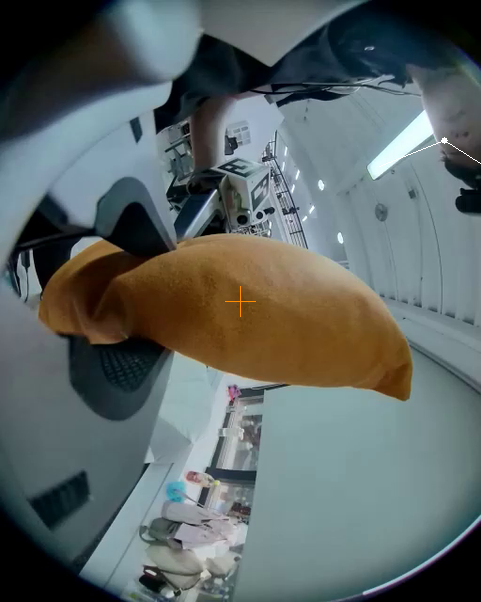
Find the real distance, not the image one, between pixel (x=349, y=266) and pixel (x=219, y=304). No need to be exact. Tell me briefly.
Just about 3.0 m.
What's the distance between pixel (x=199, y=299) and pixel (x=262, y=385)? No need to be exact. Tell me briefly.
Close to 1.8 m.
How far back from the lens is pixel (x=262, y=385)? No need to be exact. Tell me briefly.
Looks like 1.5 m.
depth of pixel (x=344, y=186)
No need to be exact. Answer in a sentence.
Pixel (x=344, y=186) sits about 1.6 m away.
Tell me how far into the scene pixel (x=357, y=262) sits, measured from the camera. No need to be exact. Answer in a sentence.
Its depth is about 2.2 m.
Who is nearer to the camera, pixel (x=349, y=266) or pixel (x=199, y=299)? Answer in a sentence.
I'd say pixel (x=199, y=299).
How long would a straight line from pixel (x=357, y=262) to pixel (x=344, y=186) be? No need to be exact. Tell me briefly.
approx 1.3 m
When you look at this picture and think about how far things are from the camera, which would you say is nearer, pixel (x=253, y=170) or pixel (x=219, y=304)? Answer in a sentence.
Pixel (x=219, y=304) is closer to the camera.
